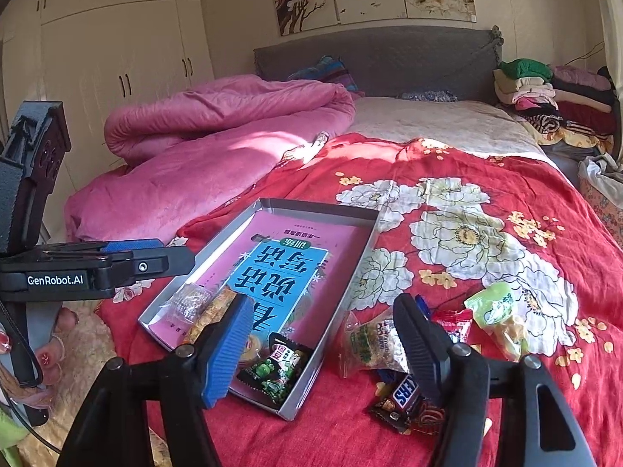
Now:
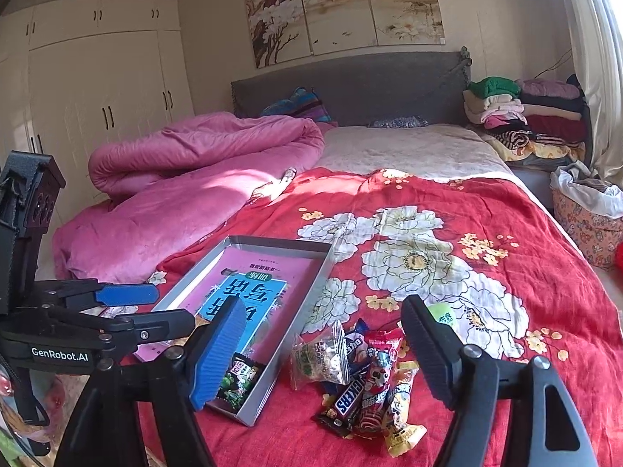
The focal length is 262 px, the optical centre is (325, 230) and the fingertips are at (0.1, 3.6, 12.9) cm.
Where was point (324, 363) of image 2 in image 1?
[386, 348]
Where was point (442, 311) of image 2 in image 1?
[504, 291]
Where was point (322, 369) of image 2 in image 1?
[384, 355]
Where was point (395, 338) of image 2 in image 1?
[465, 319]
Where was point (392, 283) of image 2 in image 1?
[446, 257]
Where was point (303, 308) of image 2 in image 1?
[353, 281]
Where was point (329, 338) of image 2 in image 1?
[392, 317]
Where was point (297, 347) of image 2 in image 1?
[352, 328]
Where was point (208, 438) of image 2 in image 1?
[239, 436]
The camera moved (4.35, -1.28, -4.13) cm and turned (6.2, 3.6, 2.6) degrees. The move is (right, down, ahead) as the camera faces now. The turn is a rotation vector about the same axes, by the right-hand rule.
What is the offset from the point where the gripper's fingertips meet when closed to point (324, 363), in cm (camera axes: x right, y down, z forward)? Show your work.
Same point in image 1: (386, 348)
Lens distortion: too large to triangulate
Depth ≈ 22.2 cm
Right of the camera ≈ -0.1 cm
Down from the camera ≈ 12.5 cm
From the fingertips = (right, down, depth) - fingertips = (-0.1, 12.5, 22.2) - (0.1, 3.6, 12.9) = (-0.2, 8.9, 9.3) cm
If I closed now, would that point be between the fingertips? no
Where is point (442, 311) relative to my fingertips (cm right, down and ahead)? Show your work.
Same point in image 1: (504, 291)
Lens distortion: too large to triangulate
Depth ≈ 26.6 cm
Right of the camera ≈ 13.3 cm
Down from the camera ≈ 9.3 cm
From the fingertips = (right, down, depth) - fingertips = (13.3, 9.3, 26.6) - (0.1, 3.6, 12.9) = (13.2, 5.7, 13.7) cm
If I closed now, would that point be between the fingertips? no
